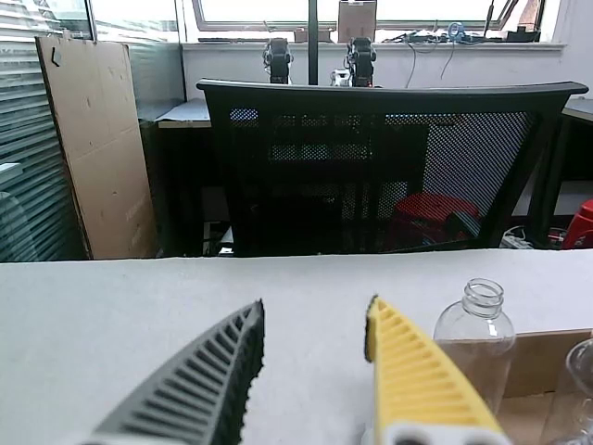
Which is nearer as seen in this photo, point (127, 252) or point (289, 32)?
point (127, 252)

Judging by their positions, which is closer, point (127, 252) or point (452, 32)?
point (127, 252)

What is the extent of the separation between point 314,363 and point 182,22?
2149 mm

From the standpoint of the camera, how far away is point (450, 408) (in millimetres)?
86

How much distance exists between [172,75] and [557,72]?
6.257ft

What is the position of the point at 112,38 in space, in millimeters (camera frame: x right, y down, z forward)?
(-566, -560, 1274)

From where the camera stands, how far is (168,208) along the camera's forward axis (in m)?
1.66

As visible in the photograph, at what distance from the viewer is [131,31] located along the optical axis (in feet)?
4.65

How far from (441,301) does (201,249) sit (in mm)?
1739

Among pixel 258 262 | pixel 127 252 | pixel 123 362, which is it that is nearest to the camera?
pixel 123 362

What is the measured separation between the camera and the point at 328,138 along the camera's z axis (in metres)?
0.55

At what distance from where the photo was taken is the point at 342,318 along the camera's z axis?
0.38 metres

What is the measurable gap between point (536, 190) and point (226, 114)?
7.449ft

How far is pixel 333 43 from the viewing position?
2.07 m

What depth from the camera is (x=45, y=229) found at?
100.4 cm

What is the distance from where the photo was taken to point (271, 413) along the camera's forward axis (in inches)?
11.37

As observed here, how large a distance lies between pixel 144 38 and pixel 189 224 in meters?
0.80

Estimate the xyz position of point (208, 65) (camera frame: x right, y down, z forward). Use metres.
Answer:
(-0.447, -0.778, 2.070)

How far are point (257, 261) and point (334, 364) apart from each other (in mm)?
180

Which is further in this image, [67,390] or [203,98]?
[203,98]

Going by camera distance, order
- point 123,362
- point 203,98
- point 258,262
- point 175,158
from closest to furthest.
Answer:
point 123,362 < point 258,262 < point 175,158 < point 203,98

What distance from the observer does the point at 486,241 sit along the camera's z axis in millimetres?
682

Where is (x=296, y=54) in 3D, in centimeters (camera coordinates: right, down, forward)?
(-0.7, -81.5, 202.4)
